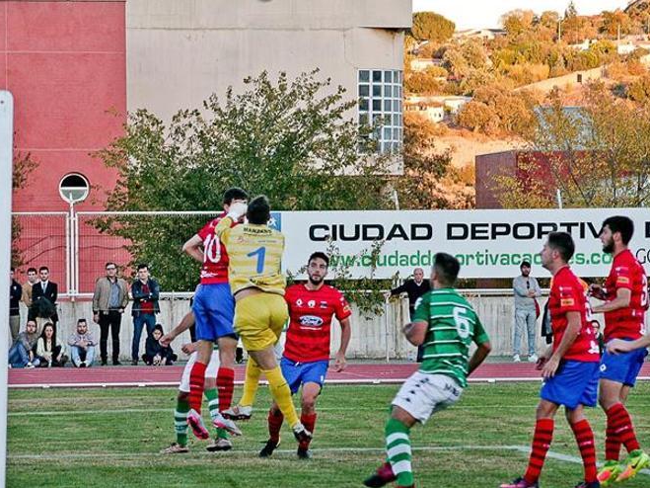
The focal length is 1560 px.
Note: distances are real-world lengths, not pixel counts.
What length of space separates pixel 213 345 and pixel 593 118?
110 feet

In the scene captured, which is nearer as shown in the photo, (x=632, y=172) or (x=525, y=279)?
(x=525, y=279)

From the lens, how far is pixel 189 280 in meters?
29.1

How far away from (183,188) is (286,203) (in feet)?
6.84

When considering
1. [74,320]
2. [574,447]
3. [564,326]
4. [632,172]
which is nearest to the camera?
[564,326]

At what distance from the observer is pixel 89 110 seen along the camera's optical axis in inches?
1838

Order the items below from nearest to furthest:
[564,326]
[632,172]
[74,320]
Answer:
[564,326]
[74,320]
[632,172]

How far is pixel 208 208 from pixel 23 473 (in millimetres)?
18016

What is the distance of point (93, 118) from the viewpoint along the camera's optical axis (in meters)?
46.8

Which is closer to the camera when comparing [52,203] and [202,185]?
[202,185]

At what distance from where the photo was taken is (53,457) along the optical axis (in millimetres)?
13550

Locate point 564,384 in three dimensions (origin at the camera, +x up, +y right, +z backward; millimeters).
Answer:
(-1019, 1738, -11355)

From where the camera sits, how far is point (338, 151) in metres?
32.9

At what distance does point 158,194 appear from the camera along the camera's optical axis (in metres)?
31.1

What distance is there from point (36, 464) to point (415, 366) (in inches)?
574

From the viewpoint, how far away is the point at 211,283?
45.5 feet

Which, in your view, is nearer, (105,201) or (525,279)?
(525,279)

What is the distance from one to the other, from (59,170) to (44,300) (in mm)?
19883

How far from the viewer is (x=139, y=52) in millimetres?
49379

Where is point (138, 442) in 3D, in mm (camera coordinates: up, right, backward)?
(-1886, -1777, -14837)

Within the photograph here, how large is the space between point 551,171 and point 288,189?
17522 millimetres

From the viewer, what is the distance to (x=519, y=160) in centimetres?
4881

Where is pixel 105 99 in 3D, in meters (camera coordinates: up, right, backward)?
(4.35, -6.62, -46.83)
